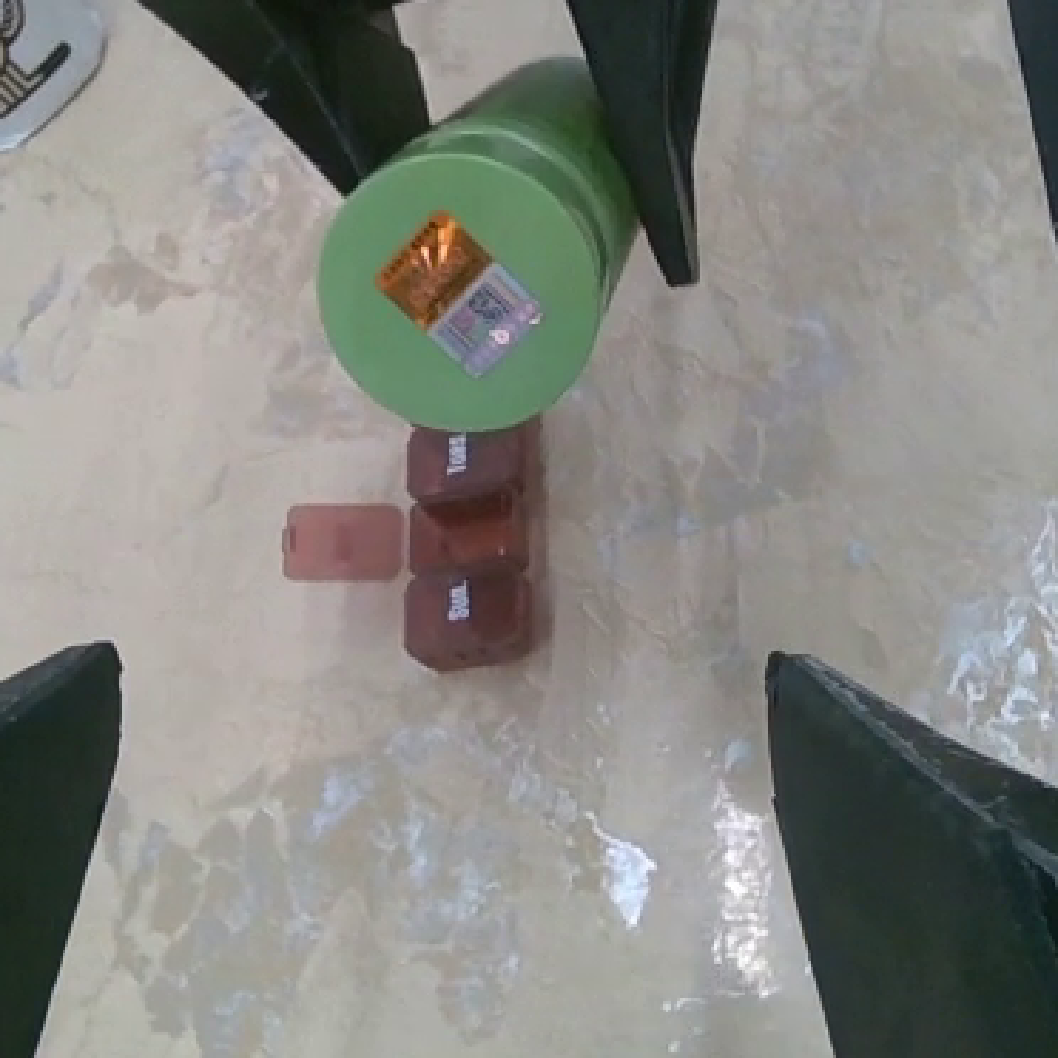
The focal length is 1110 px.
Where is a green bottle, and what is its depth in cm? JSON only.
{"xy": [473, 260], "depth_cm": 18.4}
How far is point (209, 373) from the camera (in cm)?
47.4
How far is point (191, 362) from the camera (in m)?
0.482
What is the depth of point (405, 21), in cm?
53.3
